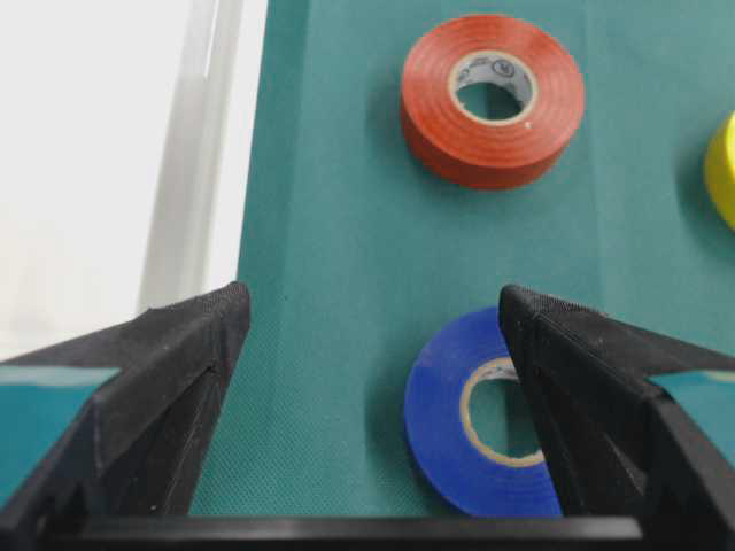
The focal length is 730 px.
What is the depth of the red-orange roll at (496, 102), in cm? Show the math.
Actual span ≈ 7.4 cm
Edge pixels: (401, 102), (583, 102)
Apparent span = 583 - 401 = 182 px
Distance from the camera = focal length · actual span / apparent span = 730 · 7.4 / 182 = 29.7 cm
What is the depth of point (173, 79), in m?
0.309
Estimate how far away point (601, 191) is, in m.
0.300
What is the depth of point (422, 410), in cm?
24.5
